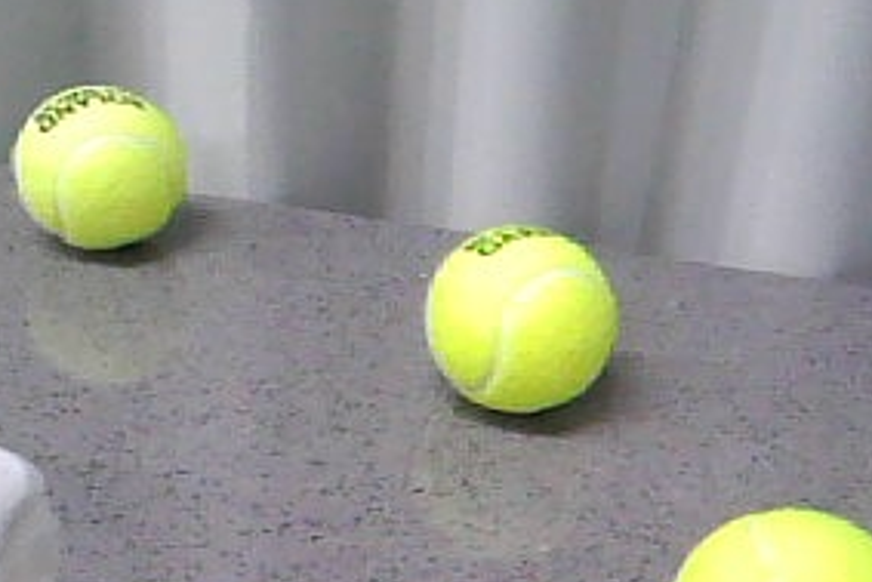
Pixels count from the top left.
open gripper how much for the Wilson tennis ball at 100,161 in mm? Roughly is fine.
68
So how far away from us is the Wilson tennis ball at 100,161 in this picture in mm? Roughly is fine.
599
